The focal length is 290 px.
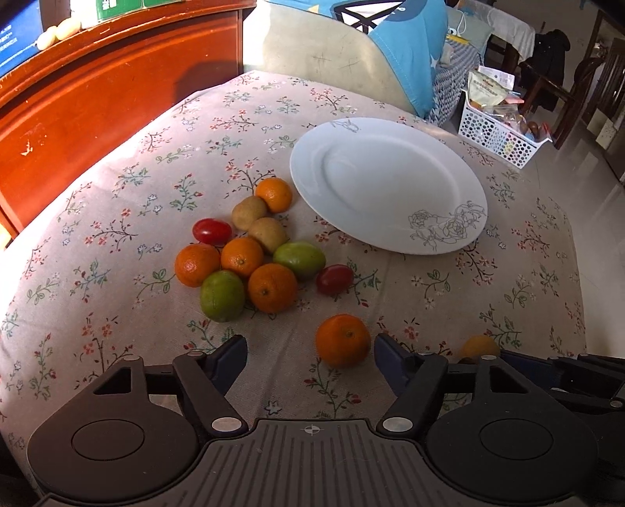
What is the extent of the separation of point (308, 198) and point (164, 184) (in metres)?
0.147

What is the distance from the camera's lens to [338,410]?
156mm

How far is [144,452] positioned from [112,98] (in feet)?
1.251

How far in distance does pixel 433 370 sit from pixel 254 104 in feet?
1.272

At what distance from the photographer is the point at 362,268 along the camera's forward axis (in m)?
0.216

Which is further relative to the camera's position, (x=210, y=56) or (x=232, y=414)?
(x=210, y=56)

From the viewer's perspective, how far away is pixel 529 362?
14.0 cm

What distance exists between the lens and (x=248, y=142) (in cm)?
29.9

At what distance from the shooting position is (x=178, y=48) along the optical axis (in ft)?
0.924

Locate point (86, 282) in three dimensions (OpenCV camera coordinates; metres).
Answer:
(-0.184, 0.011, 0.184)

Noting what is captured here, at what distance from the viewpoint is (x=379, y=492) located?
40 mm

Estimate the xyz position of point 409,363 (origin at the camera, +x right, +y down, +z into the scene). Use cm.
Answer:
(3.6, 3.5, 10.0)

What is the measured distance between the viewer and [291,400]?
15.7 centimetres

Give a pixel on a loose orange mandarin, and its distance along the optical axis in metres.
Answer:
(342,340), 0.158 metres

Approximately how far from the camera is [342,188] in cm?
25.7

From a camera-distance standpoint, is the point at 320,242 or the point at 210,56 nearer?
the point at 320,242

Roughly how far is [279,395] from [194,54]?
44.6 centimetres

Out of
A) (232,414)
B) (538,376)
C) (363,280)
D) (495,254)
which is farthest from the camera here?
(495,254)
